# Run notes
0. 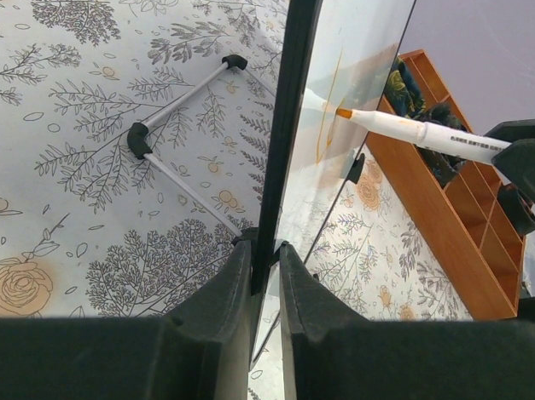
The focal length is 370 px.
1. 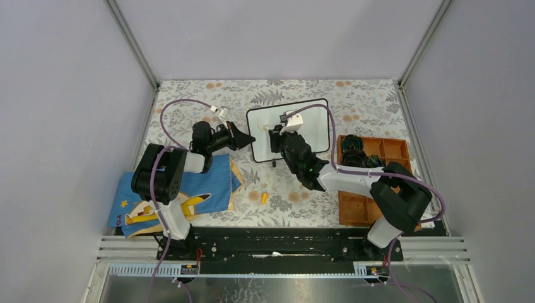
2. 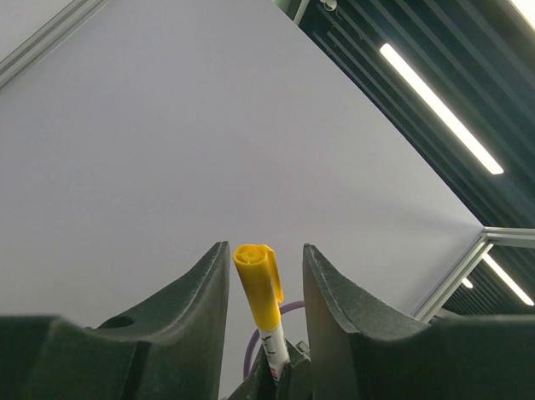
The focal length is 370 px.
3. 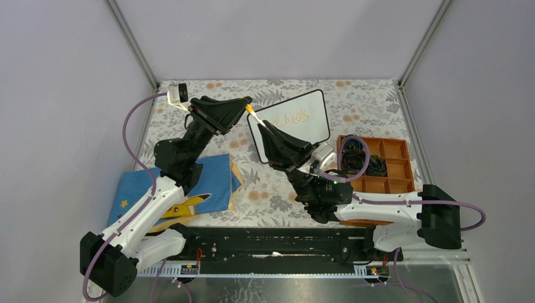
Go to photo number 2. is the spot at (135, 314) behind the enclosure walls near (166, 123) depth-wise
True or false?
false
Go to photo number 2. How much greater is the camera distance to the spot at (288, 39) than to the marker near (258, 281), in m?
by 0.747 m
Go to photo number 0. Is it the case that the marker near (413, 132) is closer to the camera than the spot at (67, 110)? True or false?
true
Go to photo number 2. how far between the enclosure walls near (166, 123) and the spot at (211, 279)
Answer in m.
Roughly 0.780 m in a straight line.
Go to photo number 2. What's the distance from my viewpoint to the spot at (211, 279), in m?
Its depth is about 0.100 m.
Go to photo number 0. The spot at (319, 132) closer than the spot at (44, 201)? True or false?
true
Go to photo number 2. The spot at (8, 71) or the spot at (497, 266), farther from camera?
The spot at (497, 266), I'd say.
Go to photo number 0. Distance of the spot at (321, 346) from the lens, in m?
Roughly 0.041 m.
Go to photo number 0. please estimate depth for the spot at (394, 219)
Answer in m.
Depth: 0.425 m.
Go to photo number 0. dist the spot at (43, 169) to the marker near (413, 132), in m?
Straight line: 0.188 m.
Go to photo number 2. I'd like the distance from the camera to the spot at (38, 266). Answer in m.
The depth is 0.766 m.
